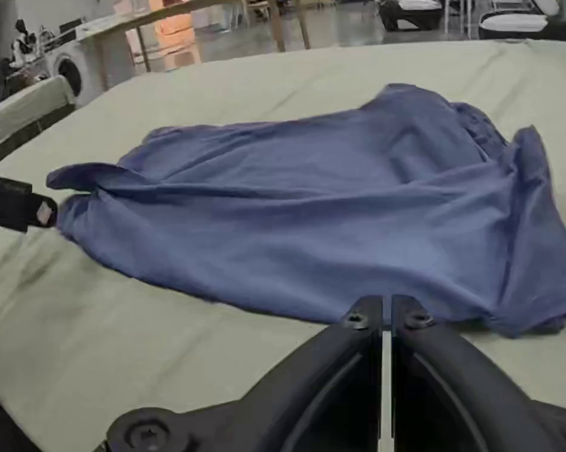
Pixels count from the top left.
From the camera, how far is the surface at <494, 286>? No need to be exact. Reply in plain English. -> Seen from the camera, the surface at <494, 286> lies at a depth of 20 centimetres.
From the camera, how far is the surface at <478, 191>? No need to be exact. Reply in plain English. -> Seen from the camera, the surface at <478, 191> lies at a depth of 25 centimetres.
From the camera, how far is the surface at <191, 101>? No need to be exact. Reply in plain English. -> Seen from the camera, the surface at <191, 101> lies at a depth of 79 centimetres.
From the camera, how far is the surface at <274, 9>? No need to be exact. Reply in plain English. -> Seen from the camera, the surface at <274, 9> lies at a depth of 173 centimetres.
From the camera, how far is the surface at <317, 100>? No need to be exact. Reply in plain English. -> Seen from the camera, the surface at <317, 100> lies at a depth of 60 centimetres.
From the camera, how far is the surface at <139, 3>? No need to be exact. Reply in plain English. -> Seen from the camera, the surface at <139, 3> lies at a depth of 644 centimetres.
